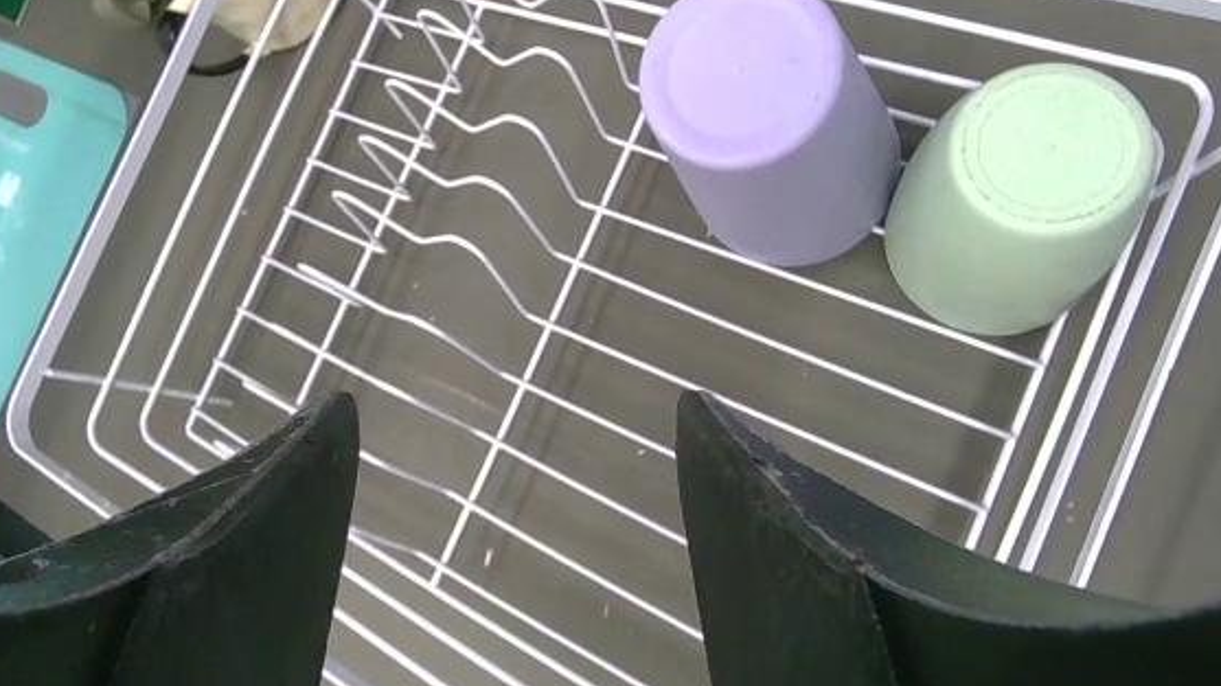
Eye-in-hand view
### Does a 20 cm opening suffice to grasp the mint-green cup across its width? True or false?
True.

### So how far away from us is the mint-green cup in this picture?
24.0 cm.

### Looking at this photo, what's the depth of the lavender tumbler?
24.7 cm.

